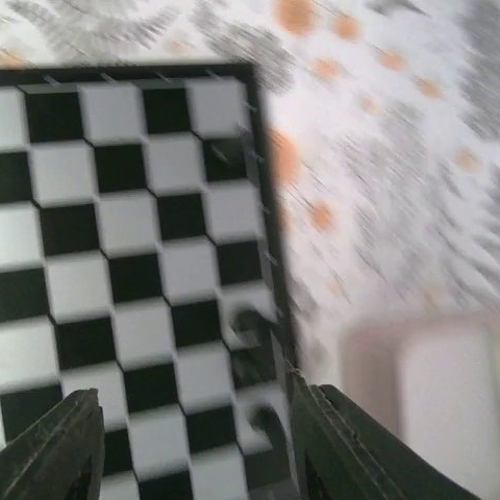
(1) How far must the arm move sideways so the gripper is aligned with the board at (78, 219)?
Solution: Close to 7.3 centimeters to the left.
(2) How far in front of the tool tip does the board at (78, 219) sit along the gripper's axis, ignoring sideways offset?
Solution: Approx. 16.0 centimeters.
